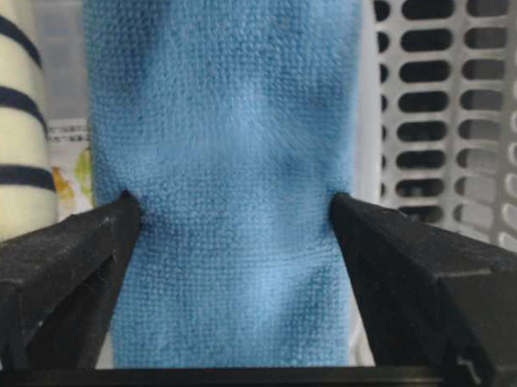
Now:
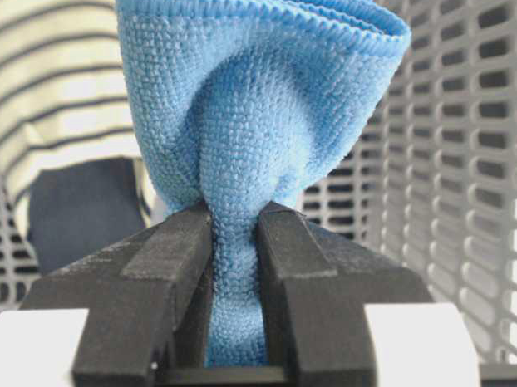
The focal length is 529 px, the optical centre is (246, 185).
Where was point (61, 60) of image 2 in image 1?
out of view
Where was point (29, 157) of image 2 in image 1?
out of view
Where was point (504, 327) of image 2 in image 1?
out of view
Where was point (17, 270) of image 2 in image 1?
out of view
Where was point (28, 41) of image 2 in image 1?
out of view
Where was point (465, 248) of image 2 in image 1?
out of view
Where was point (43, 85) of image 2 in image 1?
out of view
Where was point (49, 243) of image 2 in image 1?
out of view
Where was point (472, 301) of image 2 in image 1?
out of view
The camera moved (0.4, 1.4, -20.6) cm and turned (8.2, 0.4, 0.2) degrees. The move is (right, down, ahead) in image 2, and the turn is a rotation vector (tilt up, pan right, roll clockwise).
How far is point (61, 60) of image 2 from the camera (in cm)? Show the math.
Same point in image 1: out of view, so can't triangulate
Estimated depth ≈ 32.0 cm
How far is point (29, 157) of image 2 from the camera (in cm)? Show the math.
Same point in image 1: out of view, so can't triangulate
Estimated depth ≈ 33.6 cm
